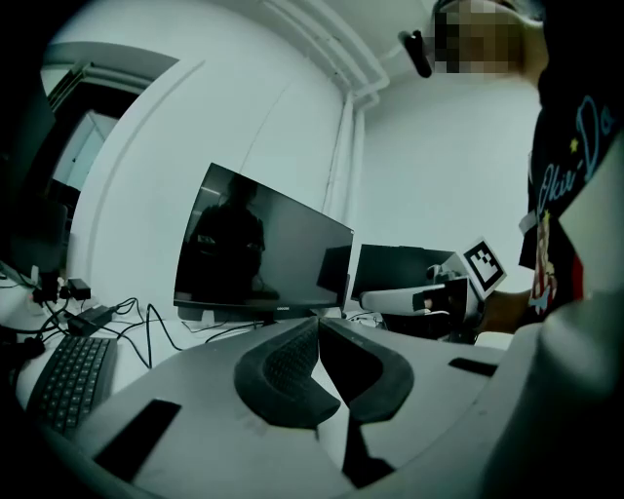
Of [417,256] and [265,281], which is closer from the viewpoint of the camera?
[265,281]

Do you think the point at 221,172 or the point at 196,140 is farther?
the point at 196,140

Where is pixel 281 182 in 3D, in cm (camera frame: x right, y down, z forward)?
(-17.0, -33.0, 69.3)

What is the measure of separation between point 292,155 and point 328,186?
0.971ft

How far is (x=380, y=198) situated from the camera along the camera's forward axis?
44.17 inches

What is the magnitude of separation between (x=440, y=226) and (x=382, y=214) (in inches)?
16.94

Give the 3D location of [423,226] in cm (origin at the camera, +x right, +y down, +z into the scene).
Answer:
(75.2, -15.1, 88.4)

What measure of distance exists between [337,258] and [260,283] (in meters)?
0.337

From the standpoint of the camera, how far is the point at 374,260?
76.1cm

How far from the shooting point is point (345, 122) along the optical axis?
3.233 ft

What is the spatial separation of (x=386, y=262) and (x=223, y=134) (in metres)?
0.978

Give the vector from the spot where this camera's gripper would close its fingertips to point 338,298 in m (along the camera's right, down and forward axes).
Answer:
(0.098, 0.172, 0.524)

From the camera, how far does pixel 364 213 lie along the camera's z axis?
1.183 m

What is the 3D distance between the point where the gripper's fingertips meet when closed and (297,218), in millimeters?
405

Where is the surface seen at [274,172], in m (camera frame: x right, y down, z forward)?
(-0.200, -0.376, 0.663)

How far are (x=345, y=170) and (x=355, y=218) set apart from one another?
39.8cm

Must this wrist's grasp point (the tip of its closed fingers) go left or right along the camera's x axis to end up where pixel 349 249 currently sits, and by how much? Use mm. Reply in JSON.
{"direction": "right", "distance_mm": 151}

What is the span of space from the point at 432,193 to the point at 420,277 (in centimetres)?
69.6

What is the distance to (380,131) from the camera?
1.252 meters

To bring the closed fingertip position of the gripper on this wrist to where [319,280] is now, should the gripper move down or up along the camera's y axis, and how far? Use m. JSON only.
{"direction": "down", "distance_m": 0.068}

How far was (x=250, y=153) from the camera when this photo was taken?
57.0cm

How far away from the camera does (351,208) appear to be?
3.286 ft

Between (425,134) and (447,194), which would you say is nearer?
(447,194)

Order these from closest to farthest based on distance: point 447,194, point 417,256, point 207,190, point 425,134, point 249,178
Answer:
point 207,190 < point 249,178 < point 417,256 < point 447,194 < point 425,134

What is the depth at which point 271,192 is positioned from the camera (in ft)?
1.364

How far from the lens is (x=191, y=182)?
16.62 inches

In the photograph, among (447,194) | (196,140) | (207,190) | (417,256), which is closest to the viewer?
(207,190)
